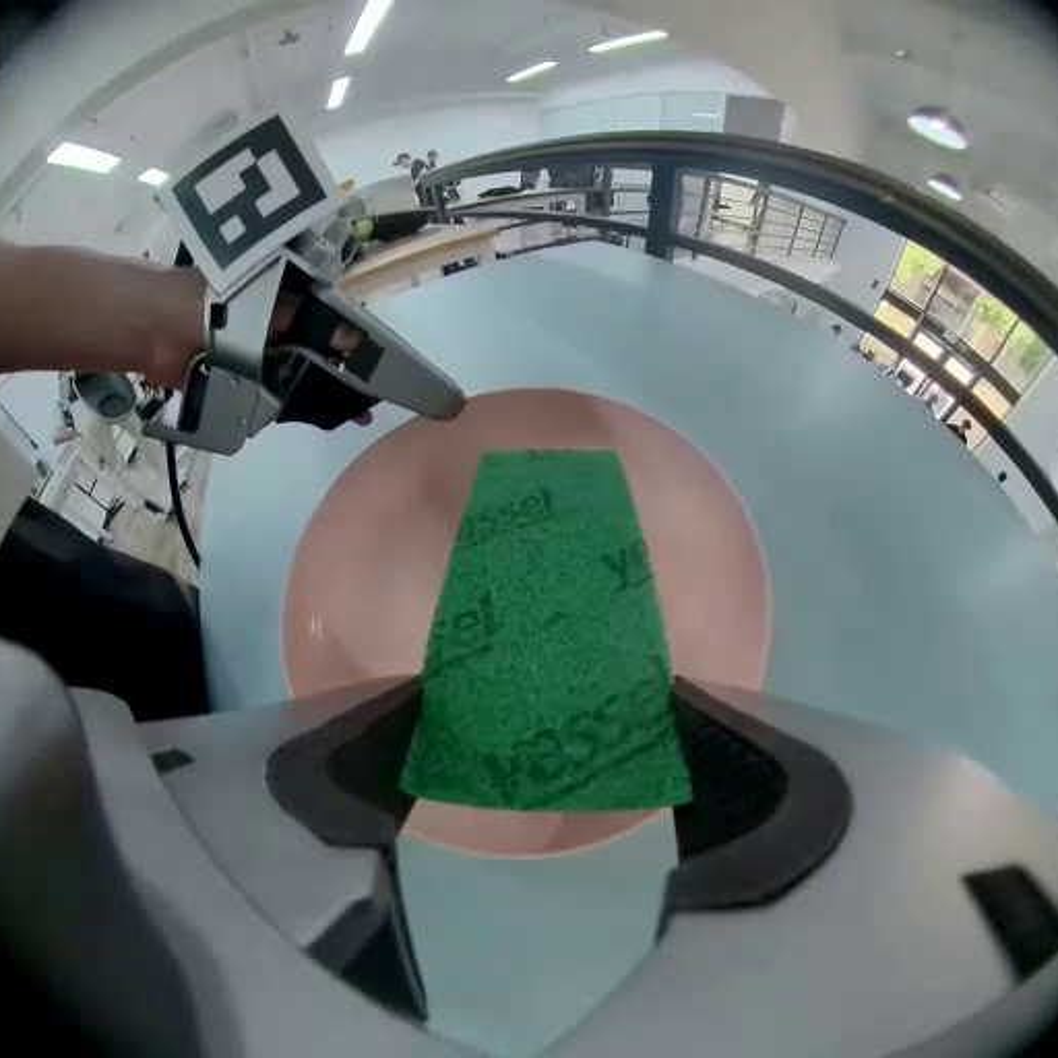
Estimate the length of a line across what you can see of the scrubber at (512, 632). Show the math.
Actual size ~ 8.0 cm
Edges: (430, 632), (662, 632)
Size in pixels = 662 - 430 = 232 px
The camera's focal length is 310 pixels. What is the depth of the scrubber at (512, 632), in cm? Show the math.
Distance from the camera = focal length * actual size / size in pixels = 310 * 8.0 / 232 = 10.7 cm
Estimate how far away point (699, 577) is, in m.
0.163
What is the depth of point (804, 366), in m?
0.288
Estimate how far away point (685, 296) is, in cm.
38.4
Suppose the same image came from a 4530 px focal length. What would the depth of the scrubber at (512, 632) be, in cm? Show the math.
Distance from the camera = focal length * actual size / size in pixels = 4530 * 8.0 / 232 = 156.2 cm
